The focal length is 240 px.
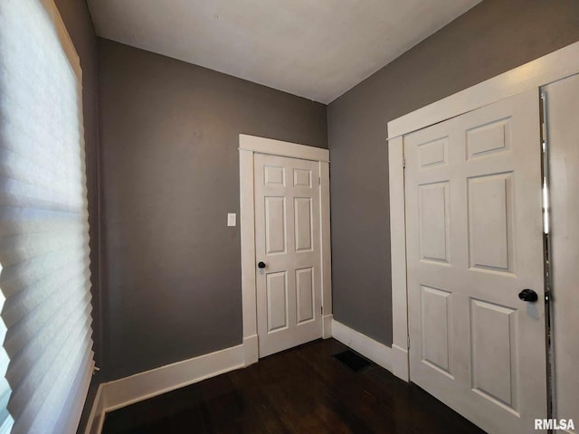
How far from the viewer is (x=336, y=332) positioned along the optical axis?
260 centimetres

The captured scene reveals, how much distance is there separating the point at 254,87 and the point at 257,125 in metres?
0.37

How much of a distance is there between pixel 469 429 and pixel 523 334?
705mm

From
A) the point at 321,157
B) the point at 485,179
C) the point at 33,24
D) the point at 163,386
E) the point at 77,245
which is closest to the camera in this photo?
the point at 33,24

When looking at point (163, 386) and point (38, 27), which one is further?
point (163, 386)

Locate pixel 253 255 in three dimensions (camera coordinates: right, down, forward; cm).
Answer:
(-33, 36, 224)

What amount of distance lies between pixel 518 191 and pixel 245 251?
1947 mm

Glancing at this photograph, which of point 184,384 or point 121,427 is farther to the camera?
point 184,384

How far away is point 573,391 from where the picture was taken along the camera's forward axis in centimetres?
118

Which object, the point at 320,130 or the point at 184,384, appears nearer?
the point at 184,384

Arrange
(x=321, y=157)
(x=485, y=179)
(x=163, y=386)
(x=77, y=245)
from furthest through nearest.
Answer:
(x=321, y=157)
(x=163, y=386)
(x=485, y=179)
(x=77, y=245)

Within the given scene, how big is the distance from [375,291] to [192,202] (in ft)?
5.94

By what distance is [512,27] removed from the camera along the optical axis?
136 centimetres

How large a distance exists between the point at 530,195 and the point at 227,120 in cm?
219

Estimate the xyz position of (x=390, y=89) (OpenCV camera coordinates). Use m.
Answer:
(0.86, -1.09, 2.04)

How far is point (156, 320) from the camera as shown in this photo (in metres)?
1.86

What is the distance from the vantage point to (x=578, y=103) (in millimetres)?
1146

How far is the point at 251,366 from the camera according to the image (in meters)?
2.16

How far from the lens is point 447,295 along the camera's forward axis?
167cm

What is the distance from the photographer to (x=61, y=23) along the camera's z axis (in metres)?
0.97

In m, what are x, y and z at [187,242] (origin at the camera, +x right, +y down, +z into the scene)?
(-0.84, 0.21, 1.98)

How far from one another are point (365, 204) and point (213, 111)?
1.62 metres

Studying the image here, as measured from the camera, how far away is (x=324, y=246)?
105 inches
